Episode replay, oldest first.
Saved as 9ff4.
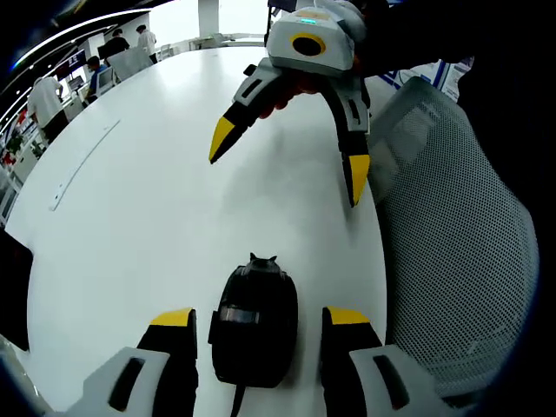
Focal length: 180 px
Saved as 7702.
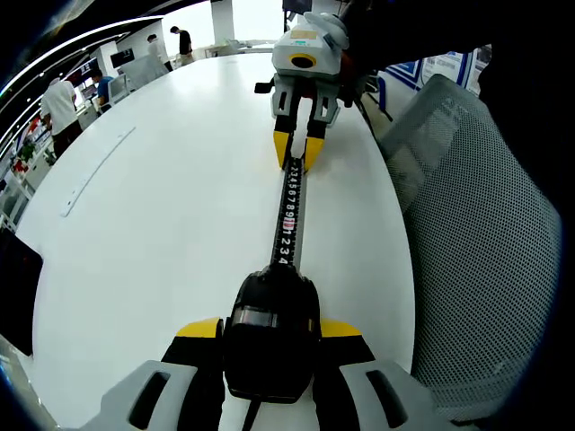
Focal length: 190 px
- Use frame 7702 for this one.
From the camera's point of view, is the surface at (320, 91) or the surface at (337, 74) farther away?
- The surface at (320, 91), by depth.
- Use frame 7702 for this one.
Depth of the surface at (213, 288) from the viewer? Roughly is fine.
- About 166 mm from the camera.
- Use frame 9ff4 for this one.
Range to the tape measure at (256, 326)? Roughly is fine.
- It's 78 mm away.
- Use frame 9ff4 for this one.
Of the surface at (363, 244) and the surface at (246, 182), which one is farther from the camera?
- I think the surface at (246, 182).
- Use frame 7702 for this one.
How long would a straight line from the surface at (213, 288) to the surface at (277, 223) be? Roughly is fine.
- approx 92 mm
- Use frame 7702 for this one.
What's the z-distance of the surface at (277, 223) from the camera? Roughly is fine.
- About 198 mm.
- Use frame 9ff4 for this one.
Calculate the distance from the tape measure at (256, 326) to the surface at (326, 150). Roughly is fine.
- They're about 276 mm apart.
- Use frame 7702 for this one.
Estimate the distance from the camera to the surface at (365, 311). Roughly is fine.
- The depth is 150 mm.
